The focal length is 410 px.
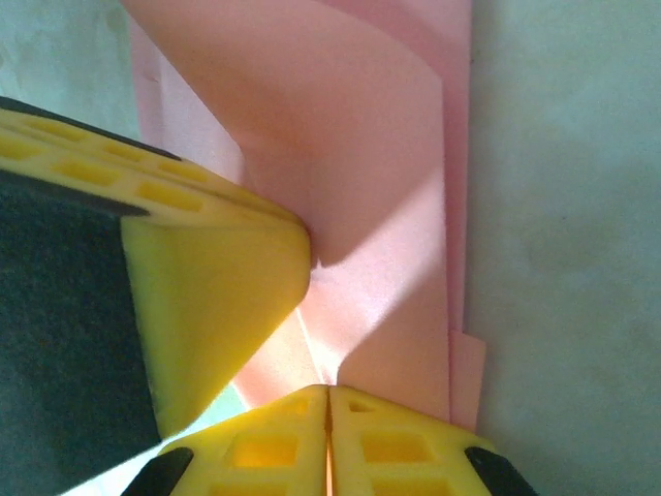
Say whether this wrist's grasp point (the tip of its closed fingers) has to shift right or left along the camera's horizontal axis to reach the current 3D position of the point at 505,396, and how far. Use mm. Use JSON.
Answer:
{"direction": "right", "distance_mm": 30}

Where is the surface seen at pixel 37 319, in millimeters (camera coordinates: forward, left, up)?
(49, 36, -8)

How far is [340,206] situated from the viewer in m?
0.081

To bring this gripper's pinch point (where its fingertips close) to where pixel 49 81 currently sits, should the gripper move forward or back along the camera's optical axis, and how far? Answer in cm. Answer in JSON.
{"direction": "forward", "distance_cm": 5.3}

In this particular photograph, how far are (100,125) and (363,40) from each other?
101mm

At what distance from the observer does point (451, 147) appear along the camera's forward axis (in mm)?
67

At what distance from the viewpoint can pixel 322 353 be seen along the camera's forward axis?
0.091 m

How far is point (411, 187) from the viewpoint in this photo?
71mm

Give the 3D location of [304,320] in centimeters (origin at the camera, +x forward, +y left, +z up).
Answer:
(9.3, 0.6, -1.6)

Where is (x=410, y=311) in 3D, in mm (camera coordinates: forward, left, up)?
(76, -15, -11)

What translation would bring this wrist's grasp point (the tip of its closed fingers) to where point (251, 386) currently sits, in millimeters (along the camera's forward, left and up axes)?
(17, 22, -1)

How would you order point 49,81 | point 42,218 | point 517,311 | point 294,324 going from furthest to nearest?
point 49,81 → point 294,324 → point 517,311 → point 42,218

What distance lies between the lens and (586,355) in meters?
0.061

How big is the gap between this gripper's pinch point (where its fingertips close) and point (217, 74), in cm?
8.2

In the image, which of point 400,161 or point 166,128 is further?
point 166,128

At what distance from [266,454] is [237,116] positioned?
72mm

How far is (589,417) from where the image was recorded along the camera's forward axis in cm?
6.3

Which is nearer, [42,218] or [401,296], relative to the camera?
[42,218]

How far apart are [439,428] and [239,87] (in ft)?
0.267

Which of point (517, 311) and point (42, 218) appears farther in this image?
point (517, 311)

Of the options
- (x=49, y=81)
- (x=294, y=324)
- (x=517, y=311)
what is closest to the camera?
(x=517, y=311)

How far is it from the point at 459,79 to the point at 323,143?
0.028 m

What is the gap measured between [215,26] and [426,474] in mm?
98

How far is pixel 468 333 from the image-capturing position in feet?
0.235

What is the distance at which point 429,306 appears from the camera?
74 mm

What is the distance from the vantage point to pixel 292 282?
8.0cm
